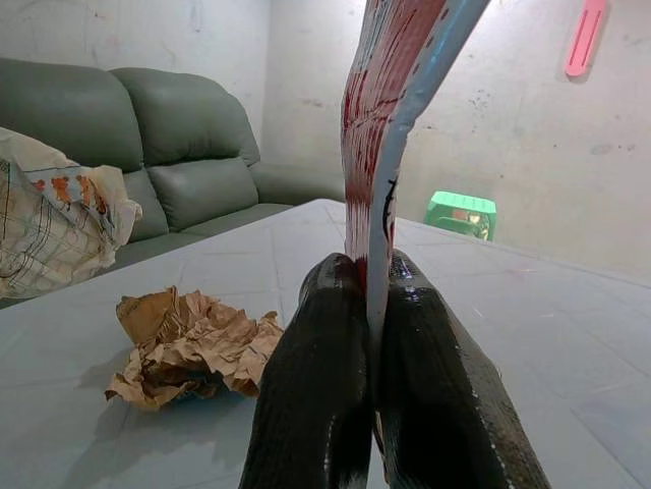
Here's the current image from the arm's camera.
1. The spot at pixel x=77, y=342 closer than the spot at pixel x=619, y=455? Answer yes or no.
no
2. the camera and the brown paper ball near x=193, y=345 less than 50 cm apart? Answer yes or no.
yes
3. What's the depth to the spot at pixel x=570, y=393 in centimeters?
approx. 35.1 cm
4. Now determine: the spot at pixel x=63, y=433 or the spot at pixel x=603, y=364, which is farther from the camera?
the spot at pixel x=603, y=364
